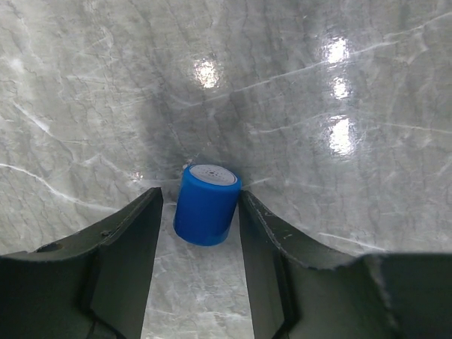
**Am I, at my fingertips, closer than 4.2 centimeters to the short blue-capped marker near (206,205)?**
Yes.

